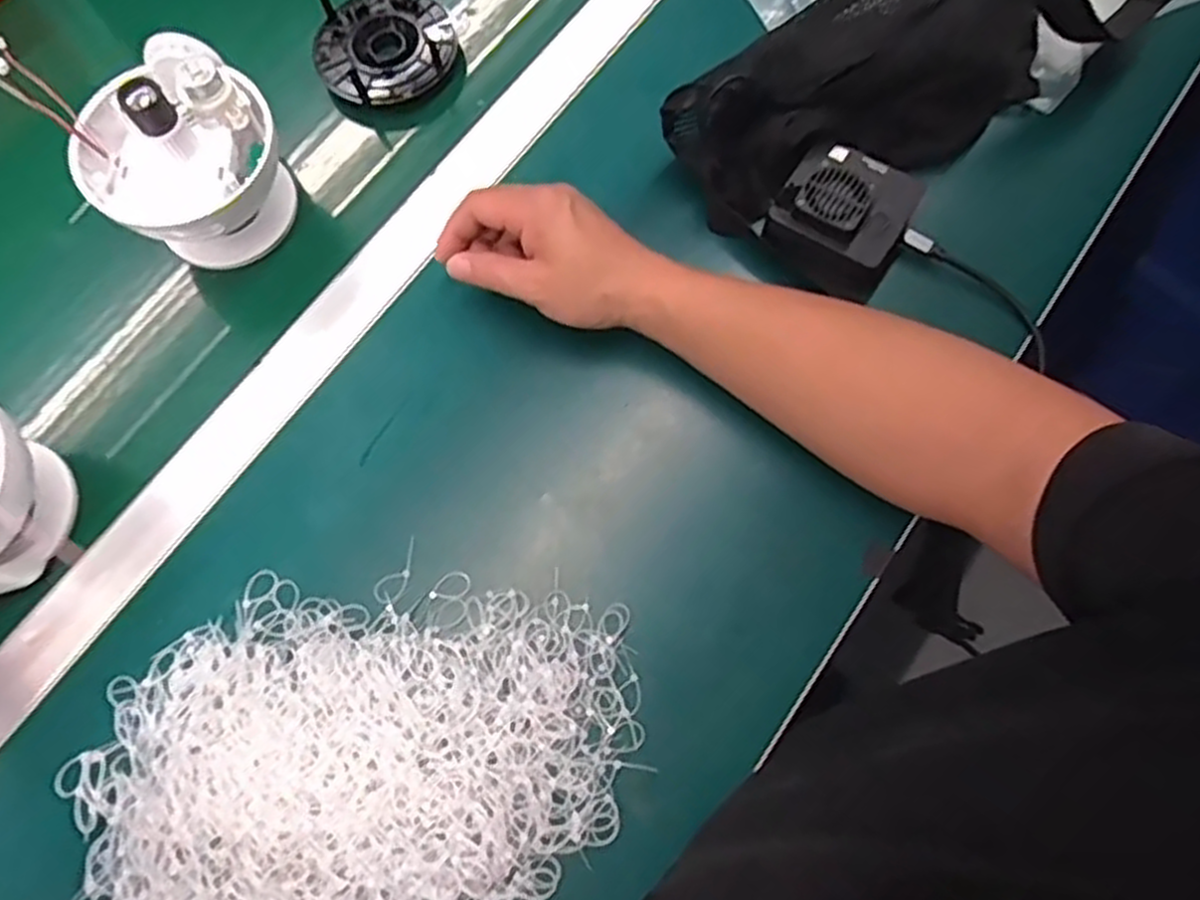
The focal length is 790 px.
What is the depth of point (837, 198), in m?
0.480
